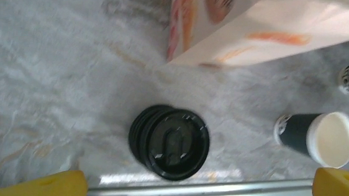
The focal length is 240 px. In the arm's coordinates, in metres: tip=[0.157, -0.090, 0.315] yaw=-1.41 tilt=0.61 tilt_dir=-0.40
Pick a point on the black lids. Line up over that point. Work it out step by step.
Black lids: pixel (168, 141)
Where the gripper would land: (135, 128)
Offset right in the picture ≈ 0.040 m
Offset up in the picture ≈ -0.016 m
Picture right, in the arm's axes = (cos(yaw), sin(yaw)) = (cos(-1.41), sin(-1.41)) = (0.160, -0.987)
Picture up, in the arm's axes = (-sin(yaw), cos(yaw)) = (0.987, 0.160)
Move = offset right × picture right + offset up × picture up = 0.040 × (0.160, -0.987) + (-0.016) × (0.987, 0.160) = (-0.009, -0.042) m
Goal = tip + move = (0.157, -0.090) + (-0.009, -0.042) = (0.148, -0.132) m
Length of the move = √((-0.009)² + (-0.042)²) = 0.043 m
Lined up to begin with (within 0.02 m)? 0.043 ≥ 0.02, so no
